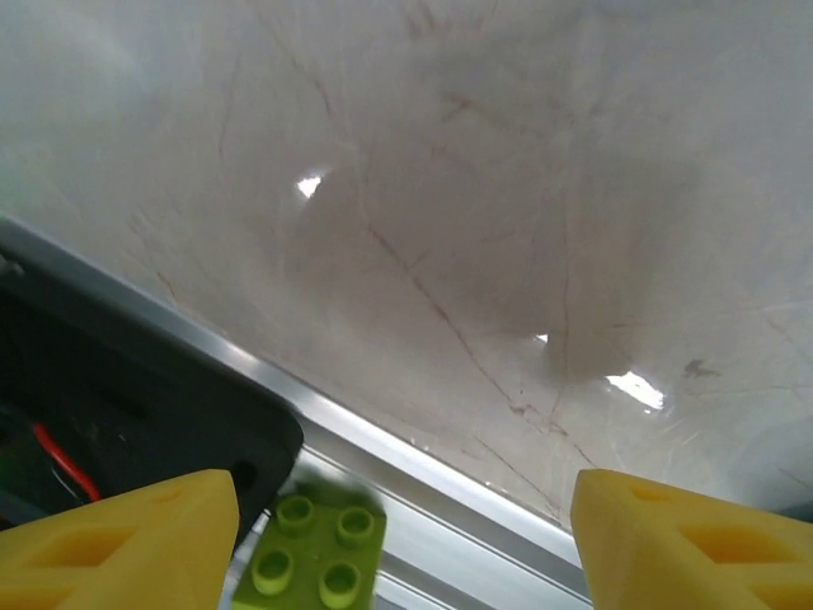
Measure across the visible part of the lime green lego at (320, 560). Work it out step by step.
Actual size: about 3.0 cm
Edge pixels: (256, 549), (375, 571)
Size in the image = sqrt((375 - 256)^2 + (571 - 549)^2) = 121 px
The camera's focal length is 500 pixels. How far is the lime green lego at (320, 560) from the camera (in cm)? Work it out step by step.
Distance from the camera = focal length * actual size / size in the image = 500 * 3.0 / 121 = 12.4 cm
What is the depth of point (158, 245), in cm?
10.8
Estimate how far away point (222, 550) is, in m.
0.087
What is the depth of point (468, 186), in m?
0.093
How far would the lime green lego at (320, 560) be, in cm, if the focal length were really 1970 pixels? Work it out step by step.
Distance from the camera = focal length * actual size / size in the image = 1970 * 3.0 / 121 = 48.8 cm
